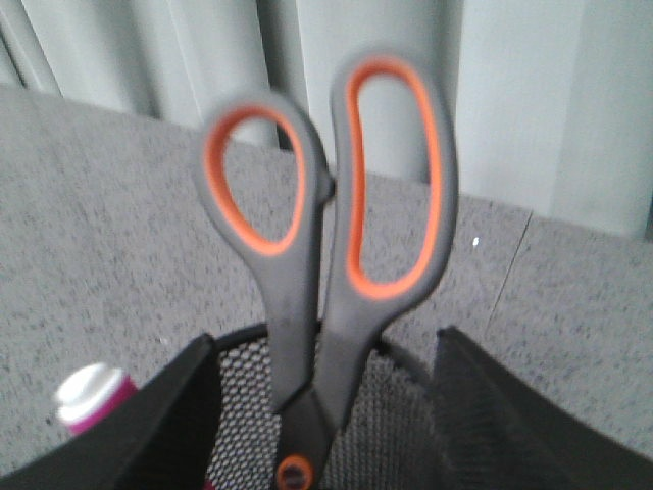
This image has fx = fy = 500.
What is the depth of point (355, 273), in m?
0.134
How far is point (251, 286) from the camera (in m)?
0.300
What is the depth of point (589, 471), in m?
0.062
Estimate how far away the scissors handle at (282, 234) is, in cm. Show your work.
Physical size ~ 6.6 cm
Opposite edges: (235, 97), (316, 331)
Size in the image = sqrt((316 - 235)**2 + (331 - 97)**2) = 248 px
Depth = focal length * physical size / size in the image = 500 * 6.6 / 248 = 13.3 cm
